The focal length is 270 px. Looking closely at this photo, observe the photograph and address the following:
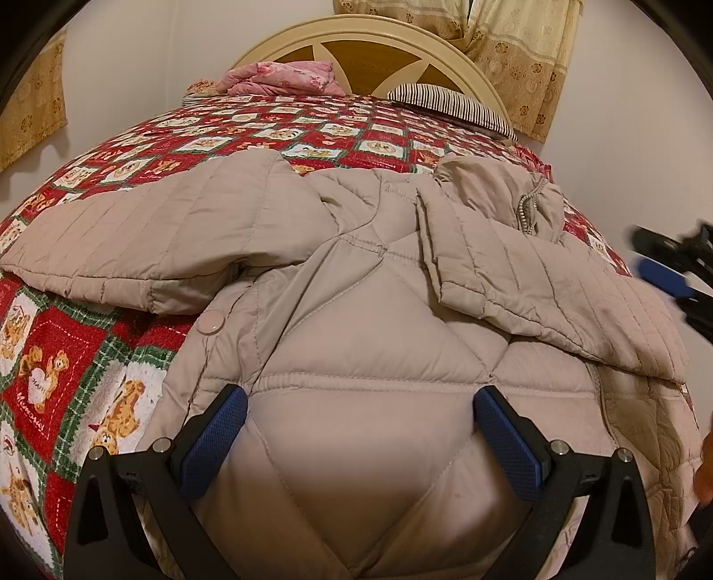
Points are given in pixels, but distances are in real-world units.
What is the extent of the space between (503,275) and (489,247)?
2.7cm

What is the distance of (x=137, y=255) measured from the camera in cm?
11.6

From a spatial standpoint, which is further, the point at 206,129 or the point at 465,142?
the point at 465,142

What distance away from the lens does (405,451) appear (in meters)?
0.09

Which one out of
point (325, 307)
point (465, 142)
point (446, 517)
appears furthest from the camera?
point (465, 142)

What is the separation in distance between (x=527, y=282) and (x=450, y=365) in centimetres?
9.9

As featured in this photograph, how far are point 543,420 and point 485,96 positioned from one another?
169.2 cm

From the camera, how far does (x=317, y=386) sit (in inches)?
4.08

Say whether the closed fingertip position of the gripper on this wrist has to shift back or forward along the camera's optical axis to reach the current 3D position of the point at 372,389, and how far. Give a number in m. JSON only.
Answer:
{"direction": "back", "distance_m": 0.025}

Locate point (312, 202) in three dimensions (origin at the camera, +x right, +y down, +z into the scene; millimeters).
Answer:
(-29, -64, 159)

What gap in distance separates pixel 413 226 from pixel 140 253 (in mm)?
180

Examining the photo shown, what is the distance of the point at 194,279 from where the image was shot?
114mm

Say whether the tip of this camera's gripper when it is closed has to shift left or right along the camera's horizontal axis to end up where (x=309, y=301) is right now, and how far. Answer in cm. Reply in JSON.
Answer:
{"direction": "left", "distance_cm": 2.3}

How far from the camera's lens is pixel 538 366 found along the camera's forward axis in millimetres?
130

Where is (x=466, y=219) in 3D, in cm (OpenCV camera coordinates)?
(8.1, -6.7, 19.1)

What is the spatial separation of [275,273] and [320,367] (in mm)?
51

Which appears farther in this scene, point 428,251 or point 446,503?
point 428,251

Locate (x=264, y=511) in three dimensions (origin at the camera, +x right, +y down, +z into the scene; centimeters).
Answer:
(-3.2, 6.9, 7.0)

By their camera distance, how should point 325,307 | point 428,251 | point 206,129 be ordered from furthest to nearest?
1. point 206,129
2. point 428,251
3. point 325,307

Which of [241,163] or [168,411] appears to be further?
[241,163]

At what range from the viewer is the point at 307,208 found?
0.15 metres

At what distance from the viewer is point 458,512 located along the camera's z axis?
72 mm

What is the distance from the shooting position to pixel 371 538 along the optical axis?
70mm

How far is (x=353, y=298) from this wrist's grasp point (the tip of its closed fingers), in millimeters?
39

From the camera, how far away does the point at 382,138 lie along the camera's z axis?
0.47 metres

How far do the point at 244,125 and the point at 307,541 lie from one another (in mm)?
630

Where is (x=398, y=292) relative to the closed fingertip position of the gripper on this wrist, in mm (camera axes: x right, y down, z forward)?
(20, -43, 12)
